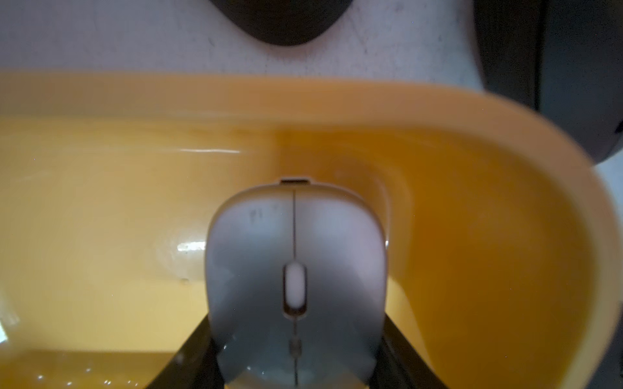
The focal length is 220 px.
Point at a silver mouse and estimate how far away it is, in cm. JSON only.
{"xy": [286, 266], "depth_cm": 6.4}
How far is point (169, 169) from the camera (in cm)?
9.8
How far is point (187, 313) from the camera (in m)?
0.12
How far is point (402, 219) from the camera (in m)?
0.11
